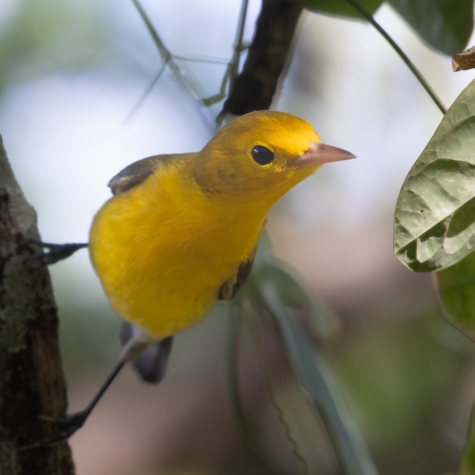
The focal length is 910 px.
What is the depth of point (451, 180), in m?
0.162
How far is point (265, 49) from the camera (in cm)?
22.6
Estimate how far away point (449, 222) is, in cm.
16.3
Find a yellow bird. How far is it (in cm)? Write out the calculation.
Pixel: (193, 230)
Endpoints: (44, 443), (286, 116)
Size in the image = √((286 − 44)² + (443 − 116)²) = 407 px
Physical size ≈ 10.2 cm
Depth = focal length × physical size ÷ size in the image = 910 × 10.2 ÷ 407 = 22.8 cm
